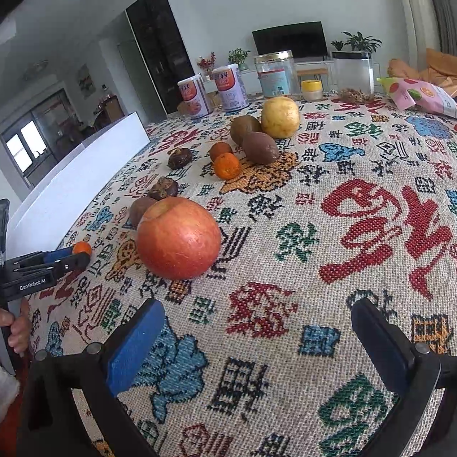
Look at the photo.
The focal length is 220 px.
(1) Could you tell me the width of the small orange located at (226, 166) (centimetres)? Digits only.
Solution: 3.2
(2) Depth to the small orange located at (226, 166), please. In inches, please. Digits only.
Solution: 9.6
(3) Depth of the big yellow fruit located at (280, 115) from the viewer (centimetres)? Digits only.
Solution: 26.1
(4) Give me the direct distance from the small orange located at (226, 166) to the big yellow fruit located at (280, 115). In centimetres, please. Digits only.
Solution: 10.4
